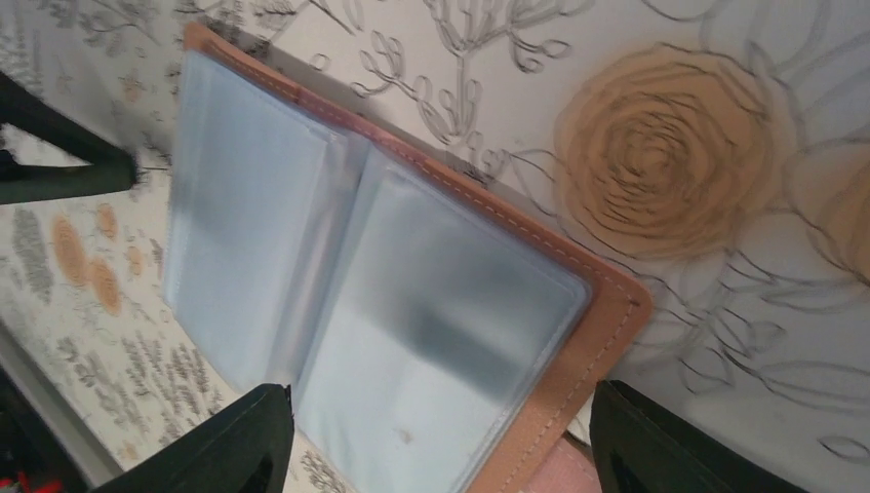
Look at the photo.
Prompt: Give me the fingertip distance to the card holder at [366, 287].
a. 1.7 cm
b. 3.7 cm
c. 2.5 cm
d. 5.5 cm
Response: b

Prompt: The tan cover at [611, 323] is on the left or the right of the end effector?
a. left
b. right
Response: b

